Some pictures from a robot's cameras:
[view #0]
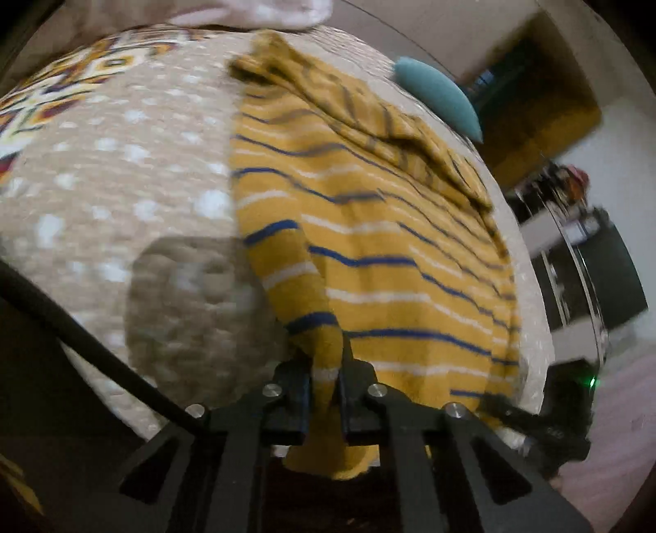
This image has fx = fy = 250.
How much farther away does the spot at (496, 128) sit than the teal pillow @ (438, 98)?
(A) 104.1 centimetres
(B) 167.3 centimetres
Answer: B
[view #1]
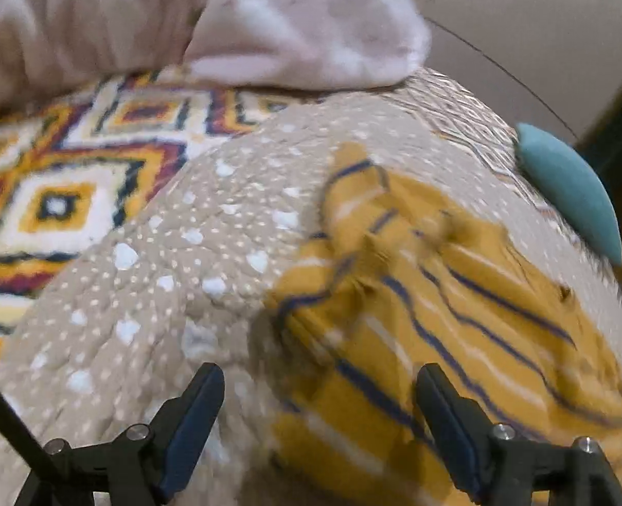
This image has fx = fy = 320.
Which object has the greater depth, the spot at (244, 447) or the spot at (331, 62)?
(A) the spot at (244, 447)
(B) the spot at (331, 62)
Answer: B
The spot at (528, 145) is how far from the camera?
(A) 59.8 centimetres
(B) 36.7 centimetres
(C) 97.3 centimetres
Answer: A
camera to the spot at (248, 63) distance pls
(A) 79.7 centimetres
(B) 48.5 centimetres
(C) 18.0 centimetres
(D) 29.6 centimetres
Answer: D
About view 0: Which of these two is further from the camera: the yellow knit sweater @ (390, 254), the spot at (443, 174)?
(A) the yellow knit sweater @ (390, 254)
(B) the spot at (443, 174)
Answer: B
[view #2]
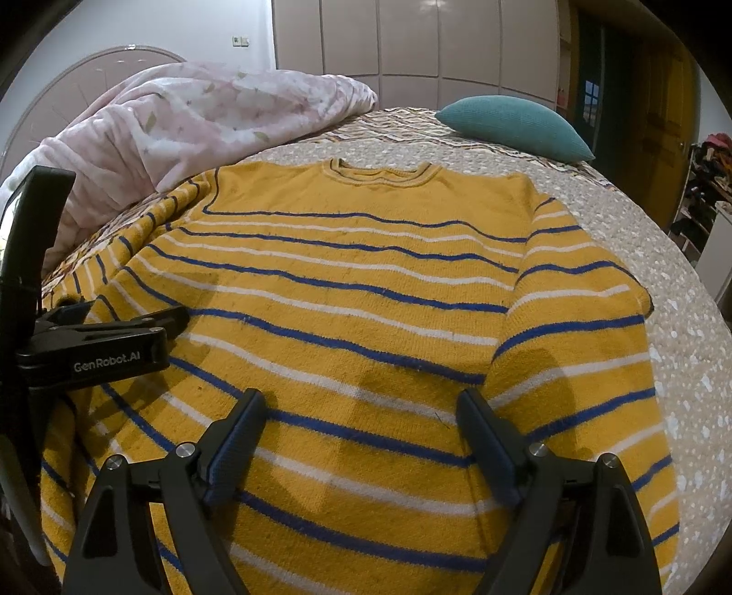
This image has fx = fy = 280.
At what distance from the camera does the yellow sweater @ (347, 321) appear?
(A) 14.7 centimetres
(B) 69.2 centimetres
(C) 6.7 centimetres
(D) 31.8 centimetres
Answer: A
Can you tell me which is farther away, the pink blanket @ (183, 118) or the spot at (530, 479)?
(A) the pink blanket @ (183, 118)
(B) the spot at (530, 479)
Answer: A
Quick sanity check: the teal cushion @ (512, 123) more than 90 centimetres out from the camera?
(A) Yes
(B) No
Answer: B
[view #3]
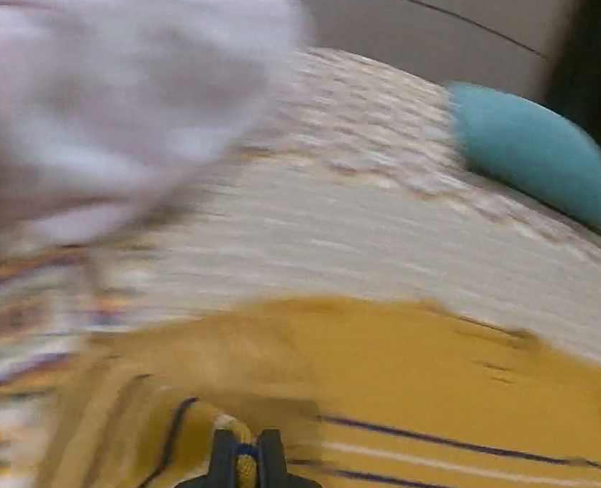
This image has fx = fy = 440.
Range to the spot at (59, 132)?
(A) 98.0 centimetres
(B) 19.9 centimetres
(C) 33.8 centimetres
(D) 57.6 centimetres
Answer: C
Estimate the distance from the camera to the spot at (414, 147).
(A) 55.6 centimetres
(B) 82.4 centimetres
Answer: B
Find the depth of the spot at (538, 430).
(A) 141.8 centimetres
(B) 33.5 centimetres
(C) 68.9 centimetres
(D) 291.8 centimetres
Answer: B
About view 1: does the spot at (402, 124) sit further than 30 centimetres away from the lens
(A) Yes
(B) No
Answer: A
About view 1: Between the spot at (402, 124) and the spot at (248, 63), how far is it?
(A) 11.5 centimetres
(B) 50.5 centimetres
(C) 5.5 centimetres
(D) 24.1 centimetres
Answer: D
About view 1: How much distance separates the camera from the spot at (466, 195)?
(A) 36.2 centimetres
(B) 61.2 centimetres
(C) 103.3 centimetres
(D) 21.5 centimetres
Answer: A
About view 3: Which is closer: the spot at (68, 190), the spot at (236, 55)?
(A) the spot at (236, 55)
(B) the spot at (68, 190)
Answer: B
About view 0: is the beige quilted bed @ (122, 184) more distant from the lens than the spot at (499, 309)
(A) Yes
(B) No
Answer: B
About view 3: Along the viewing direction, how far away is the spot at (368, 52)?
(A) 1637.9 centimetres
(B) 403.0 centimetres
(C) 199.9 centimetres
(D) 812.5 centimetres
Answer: C
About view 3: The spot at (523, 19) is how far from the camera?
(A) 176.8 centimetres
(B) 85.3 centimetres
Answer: A
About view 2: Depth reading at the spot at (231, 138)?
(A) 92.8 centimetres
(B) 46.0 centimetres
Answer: B
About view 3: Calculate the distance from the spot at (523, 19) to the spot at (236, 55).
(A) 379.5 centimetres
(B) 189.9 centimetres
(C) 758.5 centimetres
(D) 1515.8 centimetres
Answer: B
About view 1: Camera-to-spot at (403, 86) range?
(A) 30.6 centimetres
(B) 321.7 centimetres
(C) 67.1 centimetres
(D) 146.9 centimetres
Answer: C
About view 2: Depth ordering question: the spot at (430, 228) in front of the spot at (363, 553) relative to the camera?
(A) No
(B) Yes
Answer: A
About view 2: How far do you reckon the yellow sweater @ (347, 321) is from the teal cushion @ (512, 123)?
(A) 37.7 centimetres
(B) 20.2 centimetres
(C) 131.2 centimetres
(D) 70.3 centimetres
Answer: D
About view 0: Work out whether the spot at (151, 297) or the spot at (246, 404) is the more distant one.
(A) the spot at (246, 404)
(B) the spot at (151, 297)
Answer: B
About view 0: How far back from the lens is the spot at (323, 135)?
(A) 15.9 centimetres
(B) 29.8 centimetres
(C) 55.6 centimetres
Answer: A
